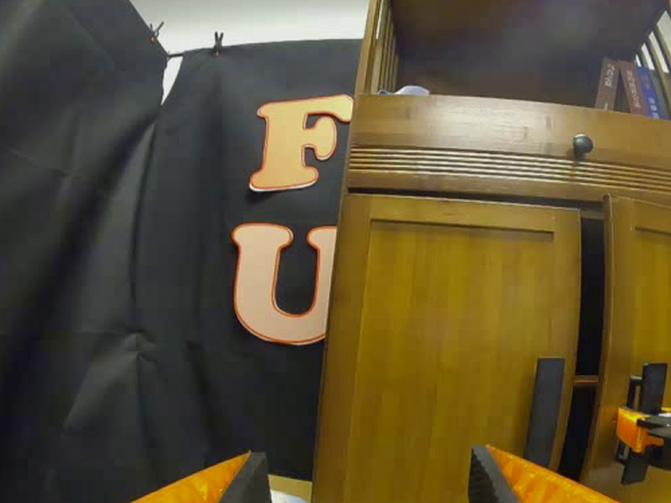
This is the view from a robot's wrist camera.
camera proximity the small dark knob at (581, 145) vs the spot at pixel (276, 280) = the small dark knob at (581, 145)
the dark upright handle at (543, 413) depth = 0.39 meters
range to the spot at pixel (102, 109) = 0.92 meters
